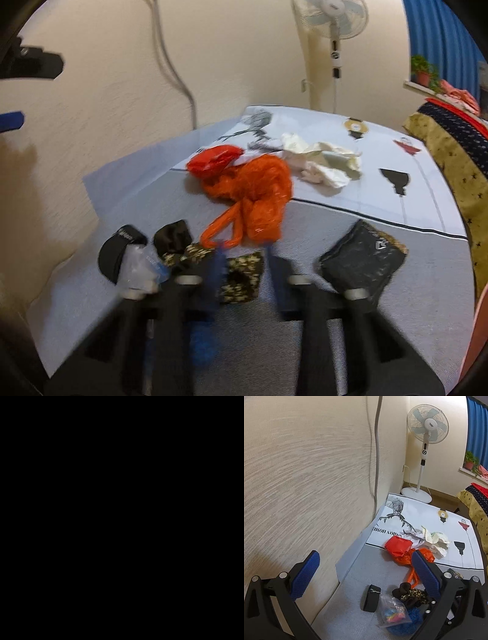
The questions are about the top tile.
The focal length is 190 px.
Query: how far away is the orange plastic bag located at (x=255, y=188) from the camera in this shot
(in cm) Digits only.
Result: 17.9
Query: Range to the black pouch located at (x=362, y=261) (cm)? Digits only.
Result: 13.5
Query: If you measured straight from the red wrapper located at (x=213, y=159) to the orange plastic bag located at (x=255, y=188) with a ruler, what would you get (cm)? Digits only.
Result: 6.9
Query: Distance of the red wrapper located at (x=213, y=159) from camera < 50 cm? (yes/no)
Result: Yes.
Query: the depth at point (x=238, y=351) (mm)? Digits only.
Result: 99
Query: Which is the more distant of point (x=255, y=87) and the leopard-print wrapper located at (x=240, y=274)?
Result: point (x=255, y=87)
